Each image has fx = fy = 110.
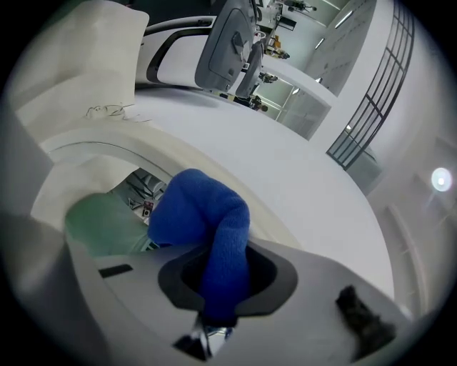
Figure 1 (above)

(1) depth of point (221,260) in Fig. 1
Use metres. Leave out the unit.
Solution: 0.069
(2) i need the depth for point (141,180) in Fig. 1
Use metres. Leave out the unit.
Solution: 1.132
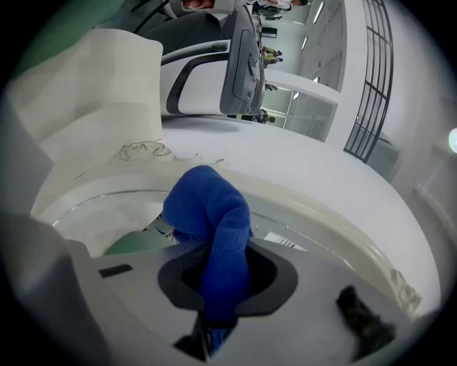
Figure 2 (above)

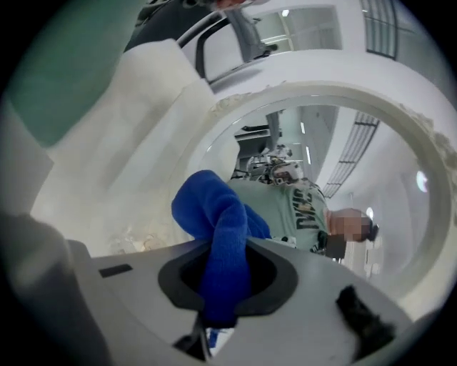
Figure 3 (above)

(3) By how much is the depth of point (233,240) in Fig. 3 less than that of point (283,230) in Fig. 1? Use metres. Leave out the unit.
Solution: 0.027
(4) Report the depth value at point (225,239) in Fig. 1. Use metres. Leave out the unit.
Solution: 0.079
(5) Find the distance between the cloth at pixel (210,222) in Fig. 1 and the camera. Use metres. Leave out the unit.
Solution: 0.100
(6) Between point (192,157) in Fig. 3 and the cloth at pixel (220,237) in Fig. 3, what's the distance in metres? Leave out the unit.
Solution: 0.229
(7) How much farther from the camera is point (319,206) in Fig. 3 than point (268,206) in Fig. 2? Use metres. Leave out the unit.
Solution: 0.333
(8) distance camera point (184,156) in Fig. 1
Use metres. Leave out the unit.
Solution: 0.135
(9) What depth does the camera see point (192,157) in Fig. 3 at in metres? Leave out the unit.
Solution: 0.263
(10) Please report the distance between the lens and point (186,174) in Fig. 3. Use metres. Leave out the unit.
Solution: 0.249
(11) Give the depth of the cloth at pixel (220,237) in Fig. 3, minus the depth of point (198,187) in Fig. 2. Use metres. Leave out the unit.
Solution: -0.027
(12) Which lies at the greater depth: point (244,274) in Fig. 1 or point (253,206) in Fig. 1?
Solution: point (253,206) in Fig. 1
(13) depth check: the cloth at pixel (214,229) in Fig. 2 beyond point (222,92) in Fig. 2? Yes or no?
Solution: No.
